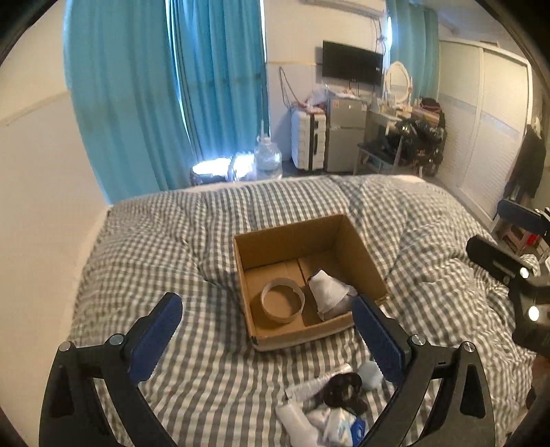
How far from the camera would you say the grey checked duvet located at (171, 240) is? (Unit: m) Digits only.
0.493

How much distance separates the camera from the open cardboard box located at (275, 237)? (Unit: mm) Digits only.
397

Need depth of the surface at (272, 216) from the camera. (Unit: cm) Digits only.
53.9

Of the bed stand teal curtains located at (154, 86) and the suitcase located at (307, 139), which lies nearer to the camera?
bed stand teal curtains

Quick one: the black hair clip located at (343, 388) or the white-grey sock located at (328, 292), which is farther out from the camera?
white-grey sock

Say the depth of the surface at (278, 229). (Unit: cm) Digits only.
38.5

